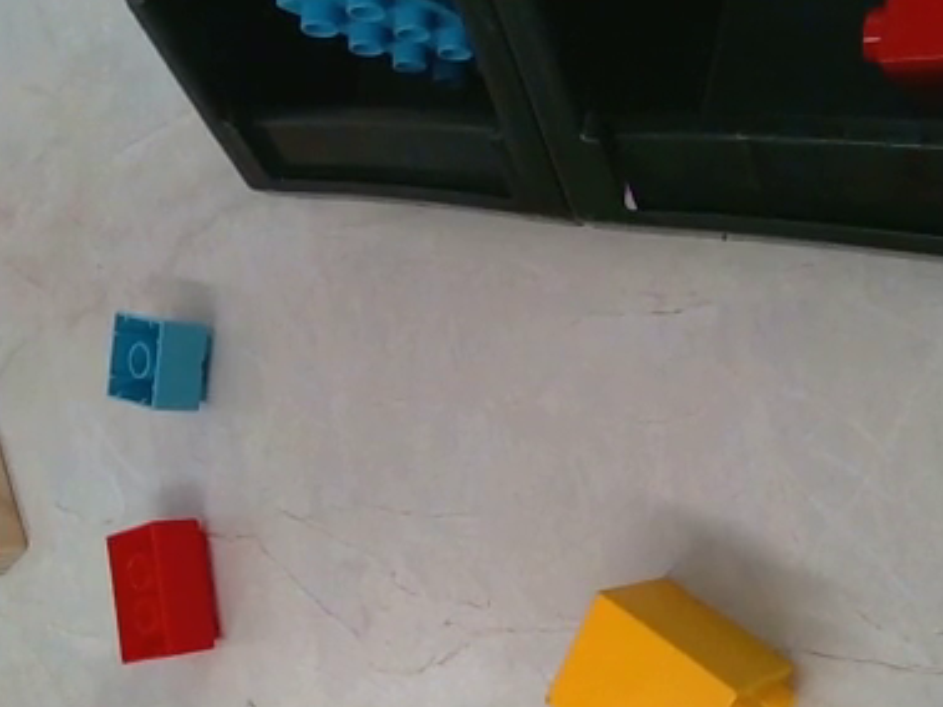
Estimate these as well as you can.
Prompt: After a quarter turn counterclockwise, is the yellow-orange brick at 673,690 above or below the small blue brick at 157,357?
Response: Above

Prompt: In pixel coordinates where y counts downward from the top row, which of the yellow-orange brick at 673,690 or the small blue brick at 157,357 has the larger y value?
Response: The yellow-orange brick

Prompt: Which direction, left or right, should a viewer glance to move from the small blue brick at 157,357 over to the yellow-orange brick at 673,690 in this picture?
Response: Right

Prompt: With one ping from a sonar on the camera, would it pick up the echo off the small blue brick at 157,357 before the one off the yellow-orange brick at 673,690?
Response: No

